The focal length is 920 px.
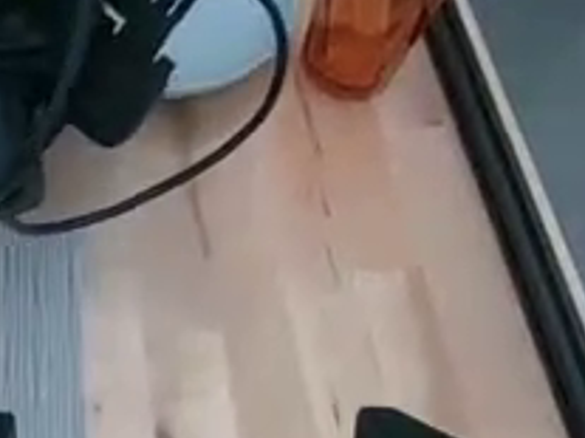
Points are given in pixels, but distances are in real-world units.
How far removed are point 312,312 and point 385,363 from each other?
50mm

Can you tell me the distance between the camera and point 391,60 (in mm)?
620

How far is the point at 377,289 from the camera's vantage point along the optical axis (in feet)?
1.841

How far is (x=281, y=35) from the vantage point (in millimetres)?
627

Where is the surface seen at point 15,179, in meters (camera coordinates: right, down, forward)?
(-0.119, -0.018, 0.382)

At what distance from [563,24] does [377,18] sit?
154.6cm

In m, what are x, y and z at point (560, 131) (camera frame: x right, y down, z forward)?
(0.481, -0.158, 1.860)

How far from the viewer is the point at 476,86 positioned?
655 millimetres

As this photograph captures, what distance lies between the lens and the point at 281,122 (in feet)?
2.020

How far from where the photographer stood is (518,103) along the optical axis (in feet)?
6.139

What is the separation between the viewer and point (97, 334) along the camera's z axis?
0.498 meters

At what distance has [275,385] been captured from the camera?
0.509m

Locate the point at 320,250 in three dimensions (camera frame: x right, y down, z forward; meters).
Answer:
(0.014, 0.019, 0.567)

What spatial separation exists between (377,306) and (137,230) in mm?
147

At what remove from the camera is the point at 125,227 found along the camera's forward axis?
0.542 m
